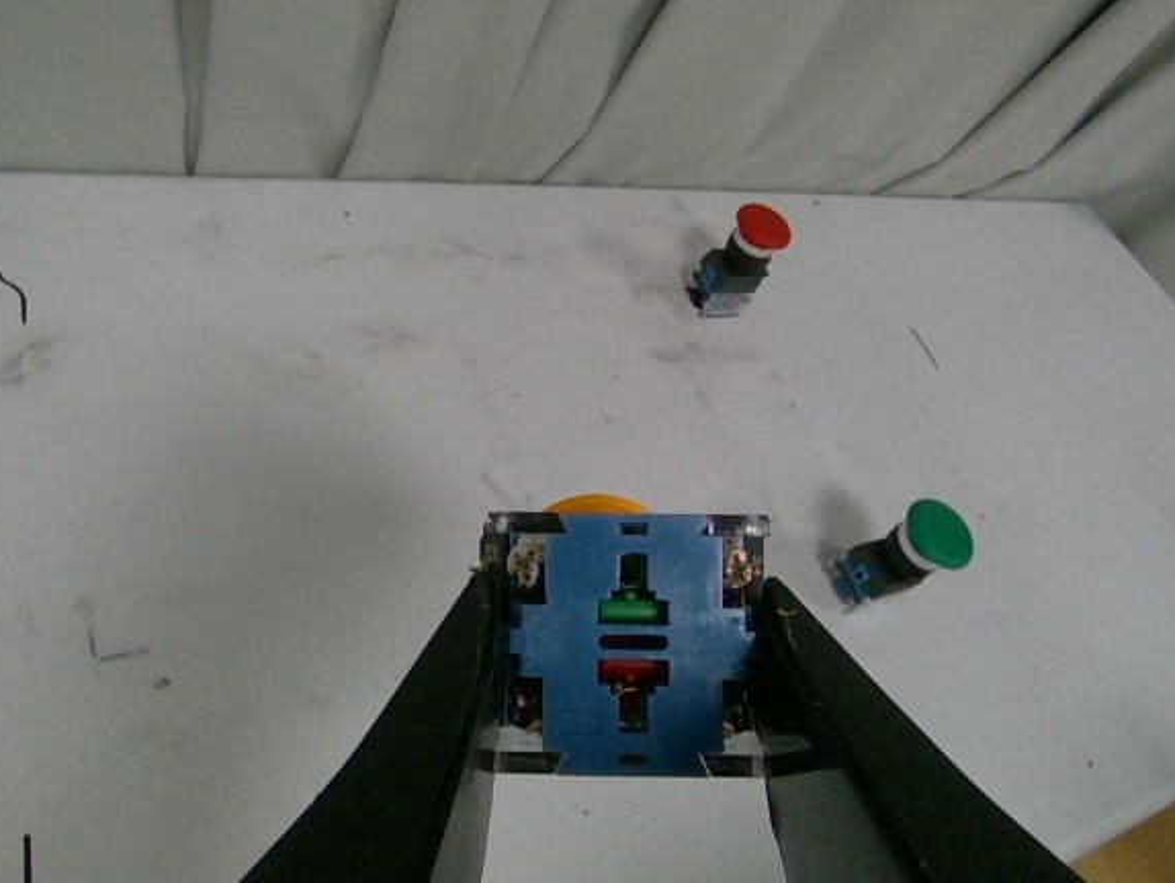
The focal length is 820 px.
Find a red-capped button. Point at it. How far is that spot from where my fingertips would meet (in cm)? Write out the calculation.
Where the fingertips would meet: pixel (616, 574), depth ≈ 10.2 cm
Red-capped button: pixel (762, 226), depth ≈ 50.8 cm
Ahead = object depth − fingertip depth = 50.8 − 10.2 = 40.6 cm
Right of the fingertips ≈ 12.7 cm
Down from the fingertips ≈ -13.1 cm
Distance = √(ahead² + right² + down²) = √(40.6² + 12.7² + (-13.1)²) = 44.5 cm
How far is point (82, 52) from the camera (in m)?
0.371
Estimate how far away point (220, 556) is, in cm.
35.6
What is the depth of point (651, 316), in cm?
53.8
